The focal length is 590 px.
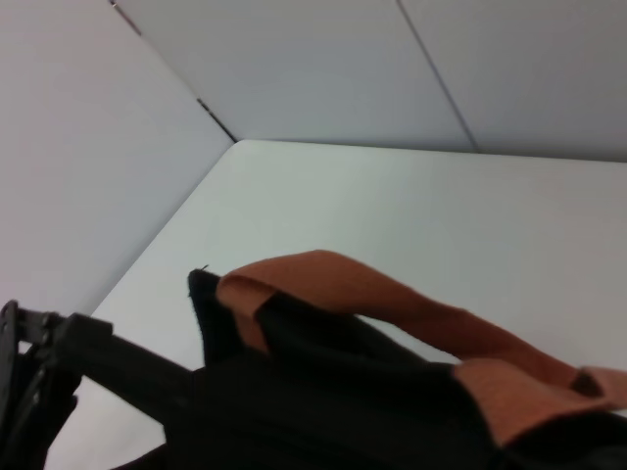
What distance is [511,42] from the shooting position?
0.41m

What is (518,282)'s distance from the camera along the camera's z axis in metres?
0.42

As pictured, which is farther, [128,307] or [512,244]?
[128,307]

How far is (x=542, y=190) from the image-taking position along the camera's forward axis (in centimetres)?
46.4

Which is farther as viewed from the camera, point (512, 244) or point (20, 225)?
point (20, 225)

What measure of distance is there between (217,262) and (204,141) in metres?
0.25

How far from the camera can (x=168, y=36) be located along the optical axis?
0.74 m

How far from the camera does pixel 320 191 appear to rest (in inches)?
25.17

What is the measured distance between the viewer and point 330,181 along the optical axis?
2.102 ft

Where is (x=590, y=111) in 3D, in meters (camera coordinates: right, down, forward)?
(0.192, -0.089, 0.426)

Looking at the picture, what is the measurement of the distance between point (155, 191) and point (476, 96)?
0.48m

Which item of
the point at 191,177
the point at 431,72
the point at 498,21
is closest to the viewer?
the point at 498,21

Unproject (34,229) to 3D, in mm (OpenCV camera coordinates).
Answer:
(-342, -8, 719)

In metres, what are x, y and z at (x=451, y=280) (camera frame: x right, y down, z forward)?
(0.101, 0.034, 0.457)

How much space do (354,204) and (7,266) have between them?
0.42 metres

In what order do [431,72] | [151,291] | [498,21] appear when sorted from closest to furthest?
[498,21]
[431,72]
[151,291]

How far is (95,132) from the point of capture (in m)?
0.75

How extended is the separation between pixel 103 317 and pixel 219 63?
340 mm

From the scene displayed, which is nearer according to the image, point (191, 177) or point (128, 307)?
point (128, 307)

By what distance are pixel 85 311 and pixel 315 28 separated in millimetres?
478

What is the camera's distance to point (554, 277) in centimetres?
40.8

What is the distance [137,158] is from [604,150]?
56.8 centimetres

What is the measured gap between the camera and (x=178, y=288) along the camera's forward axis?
2.221ft
